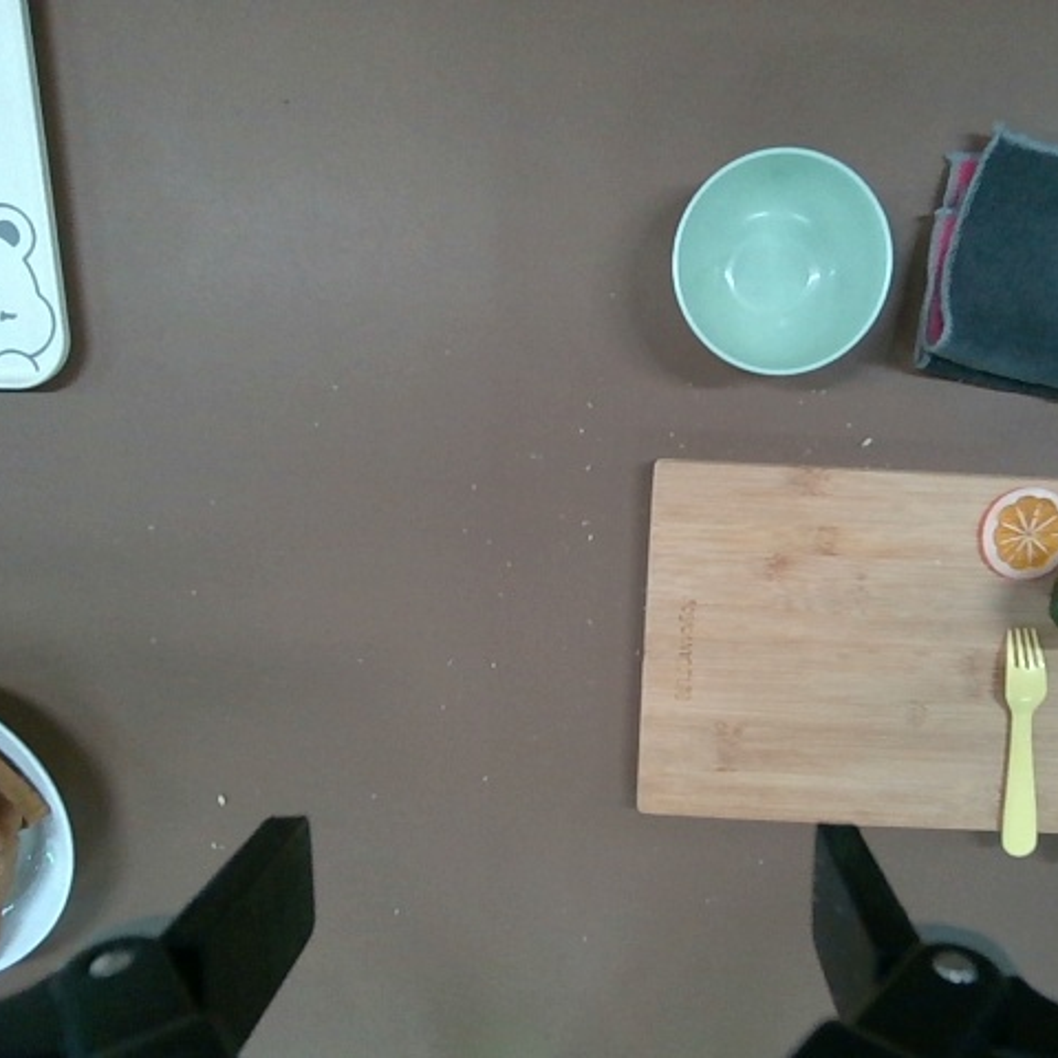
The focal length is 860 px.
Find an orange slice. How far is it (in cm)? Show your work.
Position in the image: (1026, 530)
Edge pixels: (1027, 488), (1027, 578)
Apparent size = 578 - 488 = 90 px
Physical size ≈ 5.6 cm
Depth = focal length × physical size / apparent size = 860 × 5.6 / 90 = 53.5 cm
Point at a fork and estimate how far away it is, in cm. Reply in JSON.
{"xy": [1026, 673], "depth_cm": 53.3}
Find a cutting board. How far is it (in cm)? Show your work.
Position in the image: (829, 616)
Edge pixels: (901, 824), (917, 472)
Apparent size = √((917 - 901)² + (824 - 472)²) = 352 px
Physical size ≈ 23.6 cm
Depth = focal length × physical size / apparent size = 860 × 23.6 / 352 = 57.7 cm
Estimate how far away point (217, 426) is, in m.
0.54
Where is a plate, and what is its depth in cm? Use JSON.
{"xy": [36, 904], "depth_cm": 58.7}
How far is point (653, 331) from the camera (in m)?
0.52
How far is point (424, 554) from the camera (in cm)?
55.6
